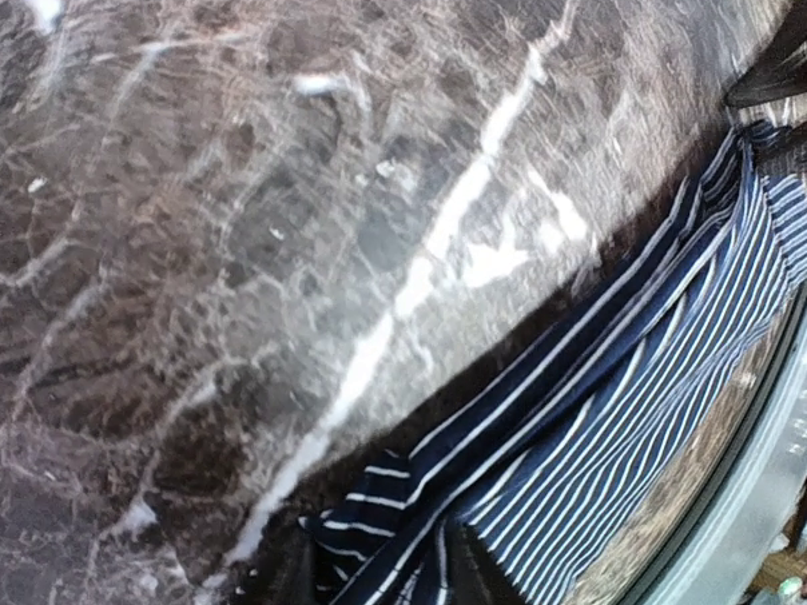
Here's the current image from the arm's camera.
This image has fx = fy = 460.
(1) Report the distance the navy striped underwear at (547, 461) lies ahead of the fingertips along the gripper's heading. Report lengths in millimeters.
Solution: 16mm.
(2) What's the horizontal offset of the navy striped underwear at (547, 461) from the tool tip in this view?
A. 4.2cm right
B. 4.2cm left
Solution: A.
